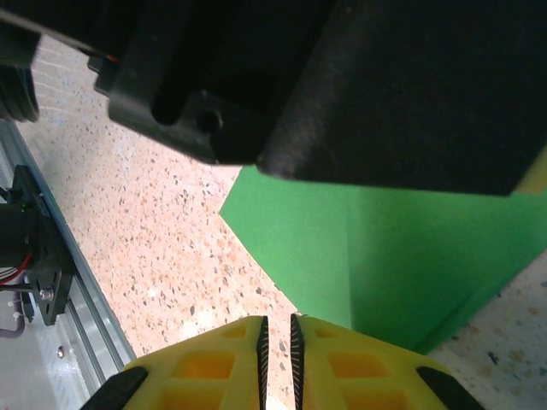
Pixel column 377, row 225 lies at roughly 0.105m from the camera.
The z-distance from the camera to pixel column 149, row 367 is 0.063m.
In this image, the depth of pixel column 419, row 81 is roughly 0.039m.
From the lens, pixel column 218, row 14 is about 0.041m away.
